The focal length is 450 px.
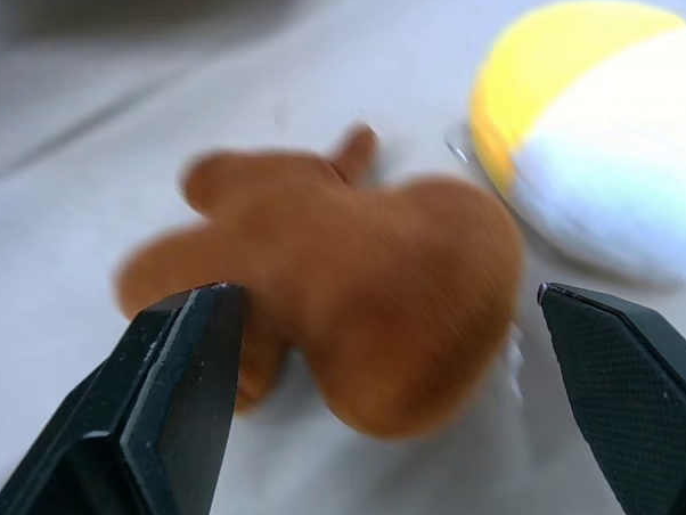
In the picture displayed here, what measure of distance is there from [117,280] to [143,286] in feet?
0.051

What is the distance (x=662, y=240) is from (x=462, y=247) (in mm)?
54

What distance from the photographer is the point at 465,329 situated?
9.0 cm

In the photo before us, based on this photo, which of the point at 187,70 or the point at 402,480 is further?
the point at 187,70

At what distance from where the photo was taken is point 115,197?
0.502 ft

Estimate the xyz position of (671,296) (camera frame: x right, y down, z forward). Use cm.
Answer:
(9.2, 1.1, 12.4)

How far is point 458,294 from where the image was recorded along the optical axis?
9.0 centimetres

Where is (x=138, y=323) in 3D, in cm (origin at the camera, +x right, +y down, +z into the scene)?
(-3.3, 1.1, 7.2)

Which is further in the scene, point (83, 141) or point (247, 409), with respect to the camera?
point (83, 141)

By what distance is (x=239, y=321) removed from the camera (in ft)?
0.319

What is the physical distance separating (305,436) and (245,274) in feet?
0.134

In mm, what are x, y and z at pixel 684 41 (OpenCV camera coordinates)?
(83, -53, 109)

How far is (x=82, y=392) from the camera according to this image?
0.201ft

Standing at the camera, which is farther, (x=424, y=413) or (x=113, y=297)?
(x=113, y=297)

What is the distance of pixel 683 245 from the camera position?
0.106m

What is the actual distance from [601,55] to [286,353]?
110mm

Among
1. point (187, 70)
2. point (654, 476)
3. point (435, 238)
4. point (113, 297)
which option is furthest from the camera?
point (187, 70)

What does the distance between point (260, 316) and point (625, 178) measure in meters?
0.091

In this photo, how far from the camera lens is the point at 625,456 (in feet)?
0.238

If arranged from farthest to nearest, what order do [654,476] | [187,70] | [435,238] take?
1. [187,70]
2. [435,238]
3. [654,476]

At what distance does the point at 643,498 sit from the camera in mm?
68

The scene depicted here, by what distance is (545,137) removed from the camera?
11.3cm

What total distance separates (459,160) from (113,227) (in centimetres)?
11.7
